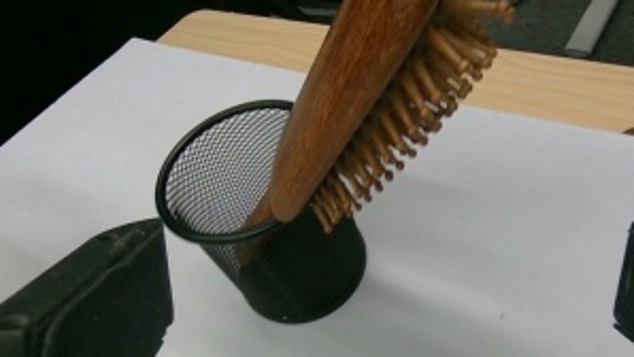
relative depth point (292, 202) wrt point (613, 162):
-11 cm.
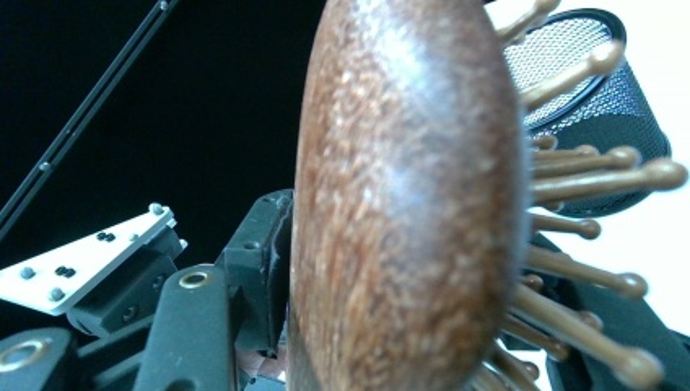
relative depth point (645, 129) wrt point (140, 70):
-79 cm.
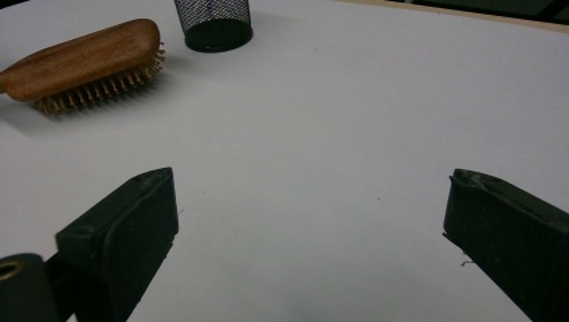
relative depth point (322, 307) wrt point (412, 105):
-11 cm.
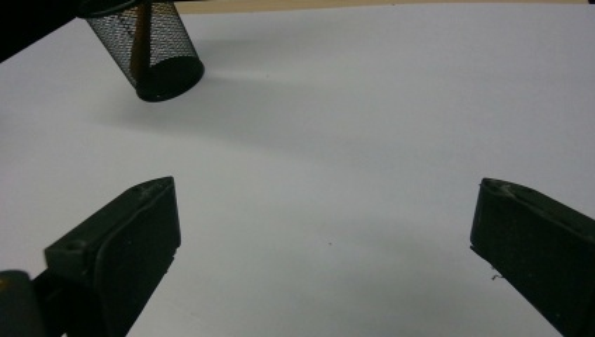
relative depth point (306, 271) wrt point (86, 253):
12 cm.
